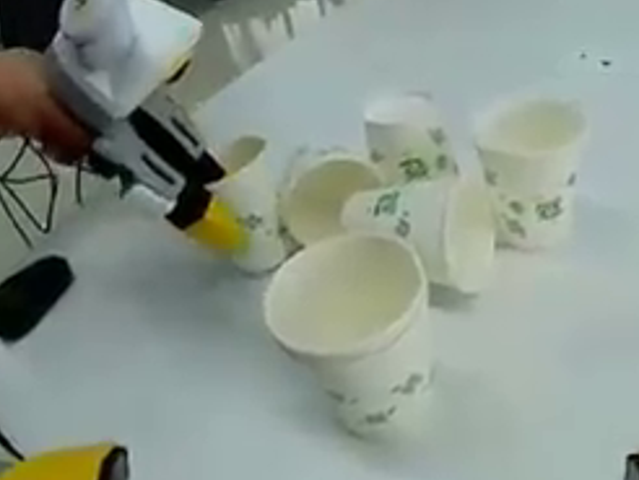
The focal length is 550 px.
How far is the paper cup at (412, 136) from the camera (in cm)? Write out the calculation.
Physical size ≈ 5.4 cm
Edge pixels: (370, 145), (444, 131)
Size in the image = √((444 - 370)² + (145 - 131)²) = 75 px
Distance from the camera = focal length · physical size / size in the image = 550 · 5.4 / 75 = 39.6 cm
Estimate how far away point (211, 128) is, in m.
0.663
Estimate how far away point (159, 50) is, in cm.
27.0
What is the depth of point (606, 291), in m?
0.315
